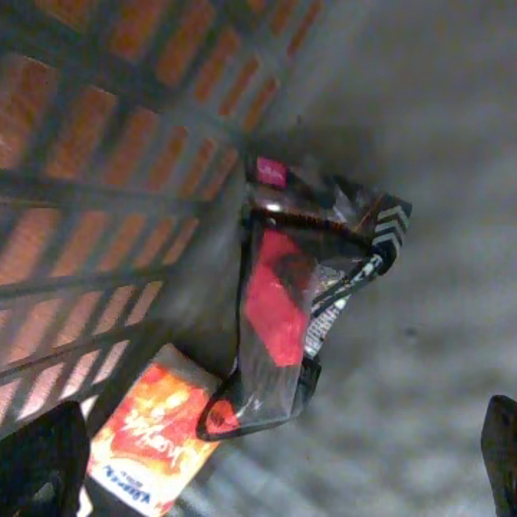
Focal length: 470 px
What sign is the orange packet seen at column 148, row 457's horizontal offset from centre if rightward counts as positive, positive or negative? negative
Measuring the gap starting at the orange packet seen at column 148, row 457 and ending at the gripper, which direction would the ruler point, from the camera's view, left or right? right
